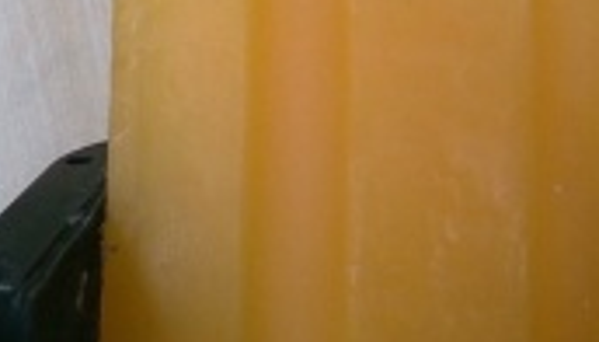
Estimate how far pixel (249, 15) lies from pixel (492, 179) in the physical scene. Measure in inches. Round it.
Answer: 1 inch
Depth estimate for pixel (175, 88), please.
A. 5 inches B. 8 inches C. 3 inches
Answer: C. 3 inches
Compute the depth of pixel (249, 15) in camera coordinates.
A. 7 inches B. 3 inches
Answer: B. 3 inches
